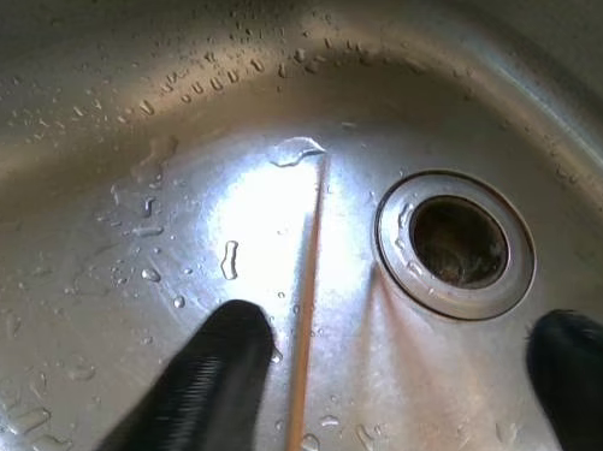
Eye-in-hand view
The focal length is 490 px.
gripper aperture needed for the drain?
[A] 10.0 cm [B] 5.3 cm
A
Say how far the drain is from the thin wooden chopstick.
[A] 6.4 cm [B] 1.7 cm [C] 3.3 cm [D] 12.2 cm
D
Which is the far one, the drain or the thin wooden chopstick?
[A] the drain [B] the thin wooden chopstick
A
